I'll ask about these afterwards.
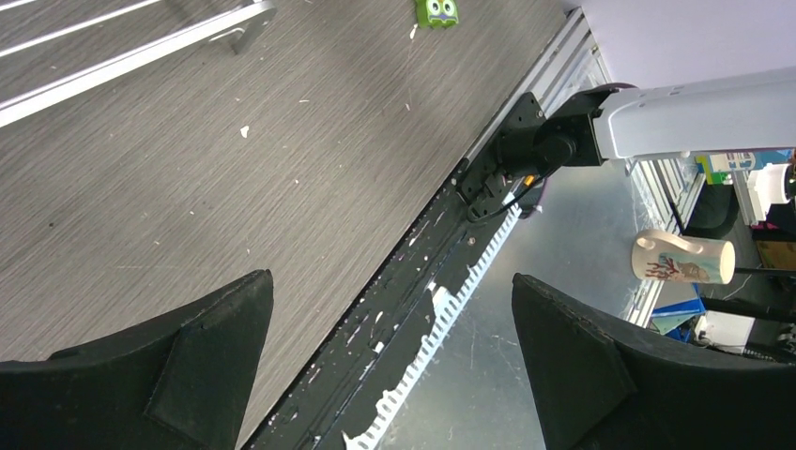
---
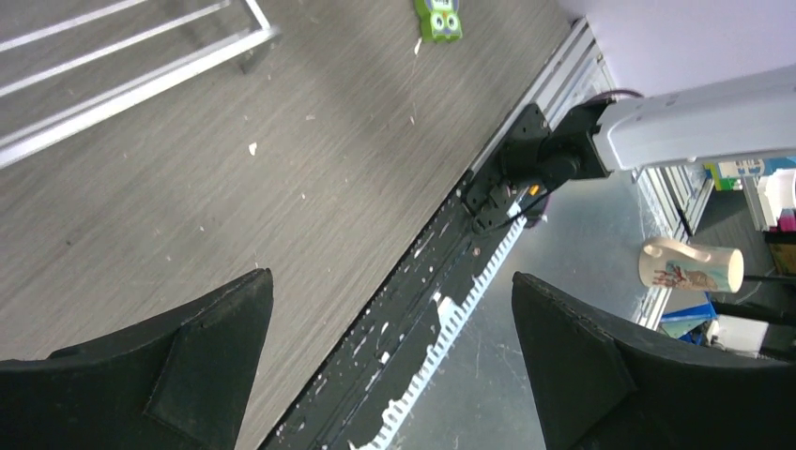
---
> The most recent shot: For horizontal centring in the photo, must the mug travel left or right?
Left
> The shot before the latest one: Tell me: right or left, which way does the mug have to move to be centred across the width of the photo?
Left
